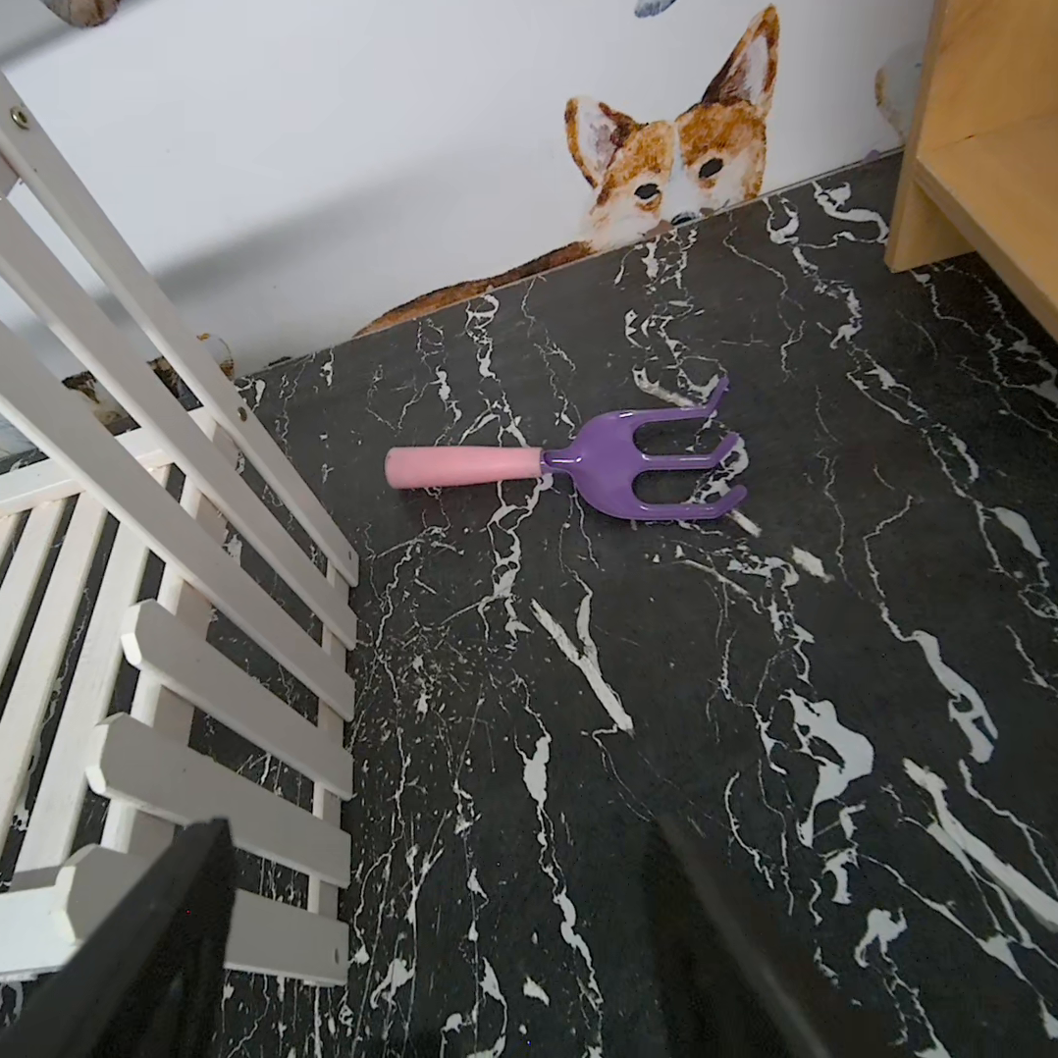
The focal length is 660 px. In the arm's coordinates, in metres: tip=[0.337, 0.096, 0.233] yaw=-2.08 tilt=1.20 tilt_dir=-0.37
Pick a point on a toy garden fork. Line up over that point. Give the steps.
Toy garden fork: pixel (637, 467)
Where the gripper would land: (638, 1000)
Offset right in the picture ≈ 0.043 m
Offset up in the picture ≈ 0.229 m
Picture right, in the arm's axes = (cos(yaw), sin(yaw)) = (cos(-2.08), sin(-2.08)) = (-0.487, -0.873)
Picture up, in the arm's axes = (-sin(yaw), cos(yaw)) = (0.873, -0.487)
Move = offset right × picture right + offset up × picture up = 0.043 × (-0.487, -0.873) + 0.229 × (0.873, -0.487) = (0.179, -0.149) m
Target = tip + move = (0.337, 0.096) + (0.179, -0.149) = (0.516, -0.053) m
Length of the move = √(0.179² + (-0.149)²) = 0.233 m
Lined up already (within 0.02 m)? 0.233 ≥ 0.02, so no
